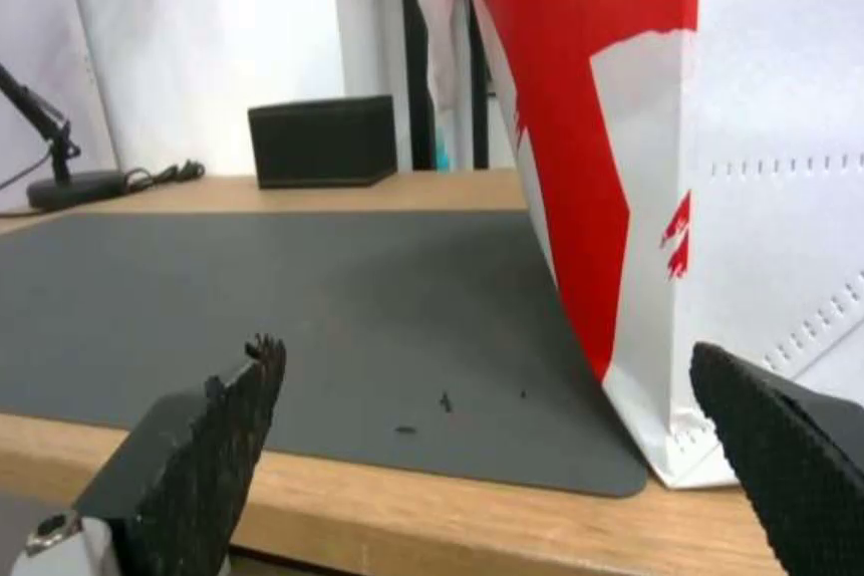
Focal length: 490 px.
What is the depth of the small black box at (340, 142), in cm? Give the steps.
Real size ≈ 22.8 cm
Opposite edges: (253, 149), (394, 138)
Size in pixels = √((394 − 253)² + (149 − 138)²) = 141 px
Depth = focal length × real size / size in pixels = 490 × 22.8 / 141 = 79.2 cm
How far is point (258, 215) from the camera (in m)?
0.664
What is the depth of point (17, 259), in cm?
59.2
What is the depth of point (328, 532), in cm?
23.5
